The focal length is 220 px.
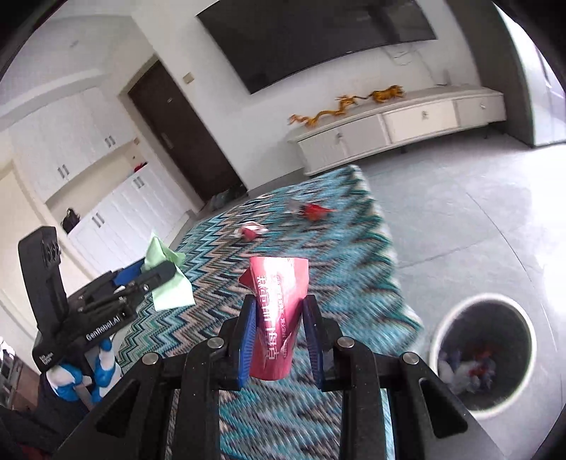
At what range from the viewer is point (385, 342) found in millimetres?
173

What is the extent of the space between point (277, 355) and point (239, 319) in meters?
0.037

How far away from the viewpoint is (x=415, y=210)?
35.27 inches

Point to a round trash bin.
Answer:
(485, 354)

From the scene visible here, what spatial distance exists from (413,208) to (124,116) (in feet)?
10.042

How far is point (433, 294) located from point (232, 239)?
66.2 centimetres

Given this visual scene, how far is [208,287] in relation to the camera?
1.293 ft

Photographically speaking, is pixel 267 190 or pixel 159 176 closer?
pixel 267 190

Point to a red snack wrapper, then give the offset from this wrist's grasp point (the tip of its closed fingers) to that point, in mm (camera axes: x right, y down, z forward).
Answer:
(279,315), offset (-1, 3, -10)

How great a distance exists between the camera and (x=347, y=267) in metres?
0.265

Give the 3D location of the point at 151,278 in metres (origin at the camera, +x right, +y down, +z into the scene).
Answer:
(-0.115, 0.029, 0.170)

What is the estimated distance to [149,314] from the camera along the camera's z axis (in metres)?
0.444

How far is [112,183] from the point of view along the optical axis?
1881 mm

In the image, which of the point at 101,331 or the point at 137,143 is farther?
the point at 137,143

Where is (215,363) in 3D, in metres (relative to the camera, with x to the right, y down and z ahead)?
(-0.024, 0.045, 0.073)

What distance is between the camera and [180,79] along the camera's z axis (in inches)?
49.88

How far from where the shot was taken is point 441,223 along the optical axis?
2.499 ft

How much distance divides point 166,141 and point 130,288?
282.8 centimetres

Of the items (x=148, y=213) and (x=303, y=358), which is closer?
(x=303, y=358)
